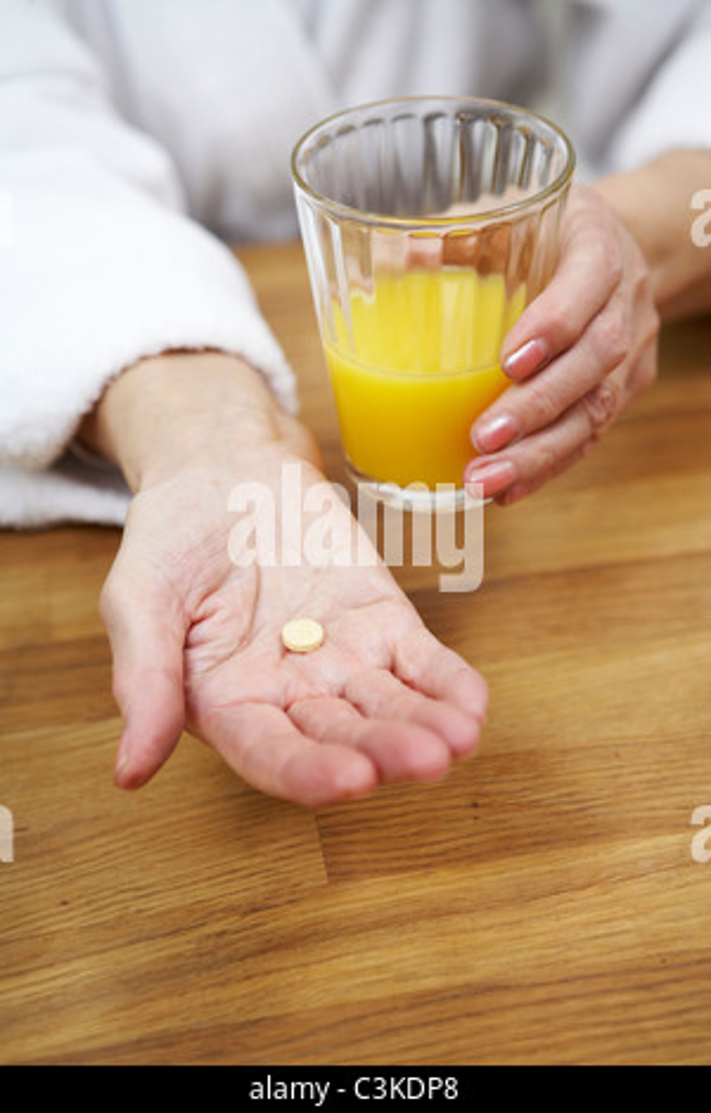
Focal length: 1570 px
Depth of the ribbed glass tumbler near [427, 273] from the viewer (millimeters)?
439 millimeters
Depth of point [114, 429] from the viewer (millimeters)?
483 millimeters
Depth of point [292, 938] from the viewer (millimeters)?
381 millimeters
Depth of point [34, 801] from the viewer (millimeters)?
412 millimeters
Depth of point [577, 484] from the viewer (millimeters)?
509 millimeters
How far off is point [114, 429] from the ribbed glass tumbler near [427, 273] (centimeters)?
11.1 centimeters
